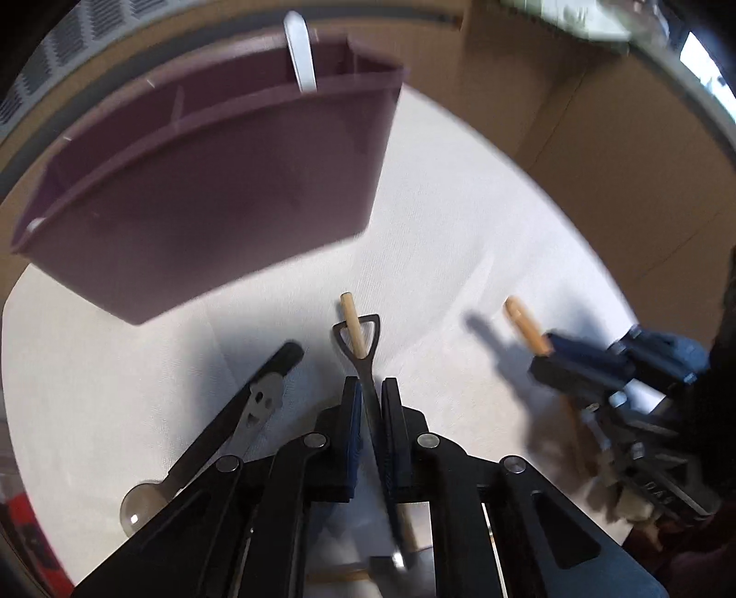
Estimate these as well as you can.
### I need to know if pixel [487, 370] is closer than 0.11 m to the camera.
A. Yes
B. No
B. No

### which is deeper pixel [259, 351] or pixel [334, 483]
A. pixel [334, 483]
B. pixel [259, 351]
B. pixel [259, 351]

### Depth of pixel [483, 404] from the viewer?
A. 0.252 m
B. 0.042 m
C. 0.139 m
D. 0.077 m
C. 0.139 m

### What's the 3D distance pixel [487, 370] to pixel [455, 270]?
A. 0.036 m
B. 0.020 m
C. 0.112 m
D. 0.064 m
D. 0.064 m

